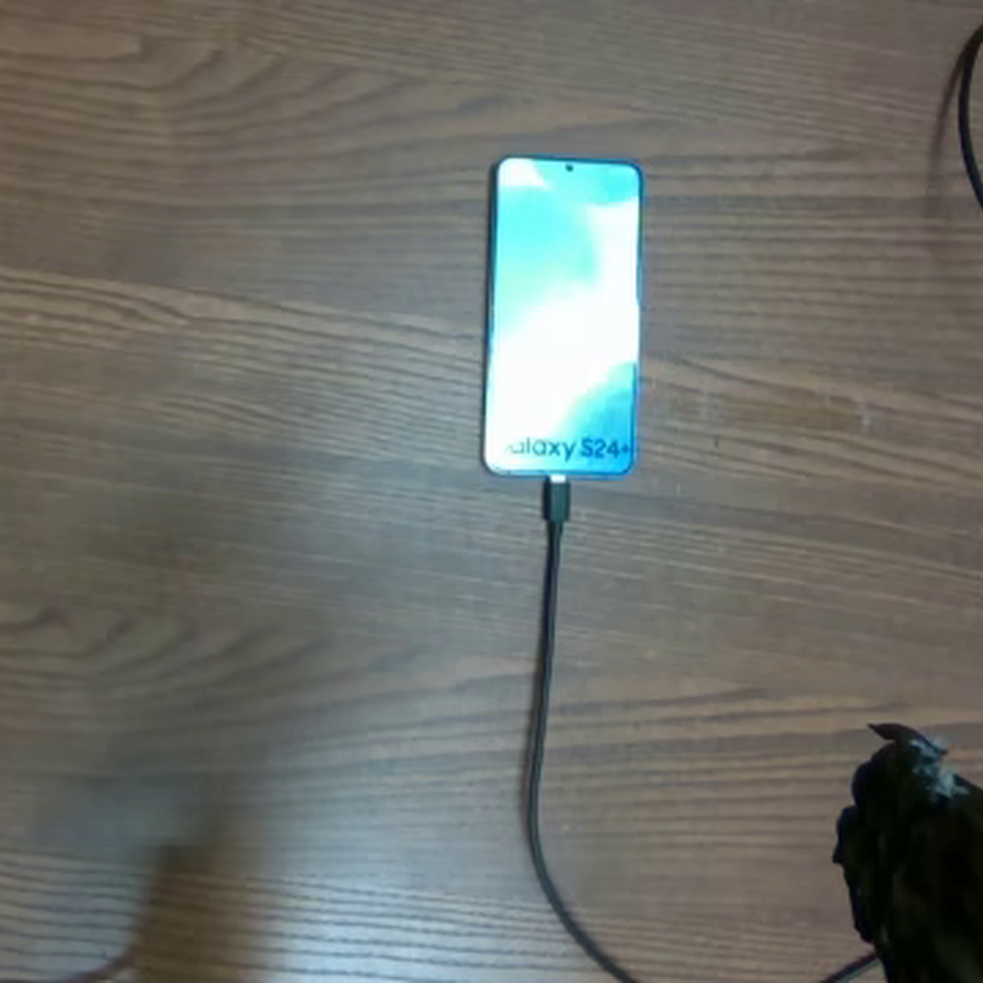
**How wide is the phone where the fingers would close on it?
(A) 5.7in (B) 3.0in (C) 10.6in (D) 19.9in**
B

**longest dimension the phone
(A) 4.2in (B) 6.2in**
B

